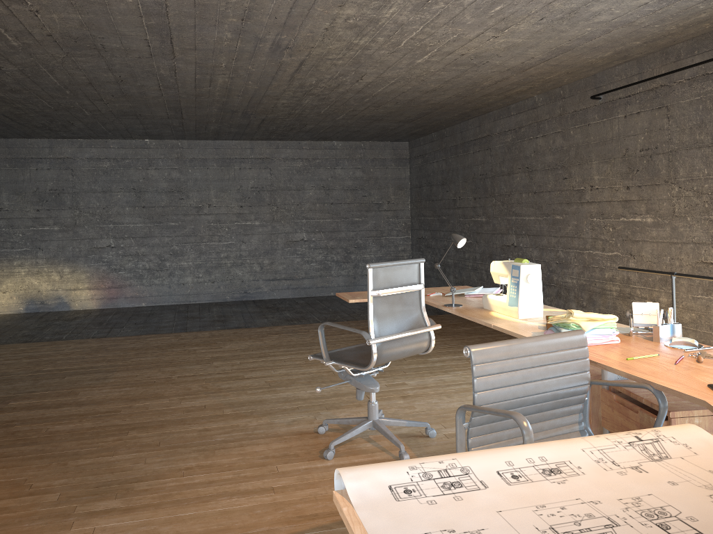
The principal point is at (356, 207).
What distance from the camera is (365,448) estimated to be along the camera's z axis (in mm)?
3319

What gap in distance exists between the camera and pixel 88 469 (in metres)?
3.12

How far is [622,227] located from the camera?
5.36 meters

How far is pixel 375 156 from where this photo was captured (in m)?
10.5

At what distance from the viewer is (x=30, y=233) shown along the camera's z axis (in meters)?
9.16

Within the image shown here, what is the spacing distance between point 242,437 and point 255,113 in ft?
15.2

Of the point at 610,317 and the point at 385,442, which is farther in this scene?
the point at 385,442

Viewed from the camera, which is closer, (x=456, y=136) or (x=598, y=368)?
(x=598, y=368)

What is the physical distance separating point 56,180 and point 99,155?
28.7 inches

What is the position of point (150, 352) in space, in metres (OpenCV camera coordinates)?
(-1.96, 1.38, 5.82)

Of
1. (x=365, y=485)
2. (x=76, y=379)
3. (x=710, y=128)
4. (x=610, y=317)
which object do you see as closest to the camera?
(x=365, y=485)

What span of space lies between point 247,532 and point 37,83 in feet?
15.2

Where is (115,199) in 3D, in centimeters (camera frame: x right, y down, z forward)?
(-371, -13, 948)

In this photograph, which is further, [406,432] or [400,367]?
[400,367]

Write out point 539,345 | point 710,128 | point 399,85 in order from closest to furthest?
point 539,345 < point 710,128 < point 399,85

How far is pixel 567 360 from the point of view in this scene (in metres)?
2.00

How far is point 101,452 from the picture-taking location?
3337mm

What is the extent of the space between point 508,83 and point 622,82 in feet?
3.48

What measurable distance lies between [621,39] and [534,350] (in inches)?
134

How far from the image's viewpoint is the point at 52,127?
8.14 meters

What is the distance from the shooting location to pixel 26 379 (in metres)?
4.92

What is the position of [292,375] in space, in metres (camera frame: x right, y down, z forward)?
(-0.51, 1.33, 4.88)

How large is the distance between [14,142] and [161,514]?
26.6ft
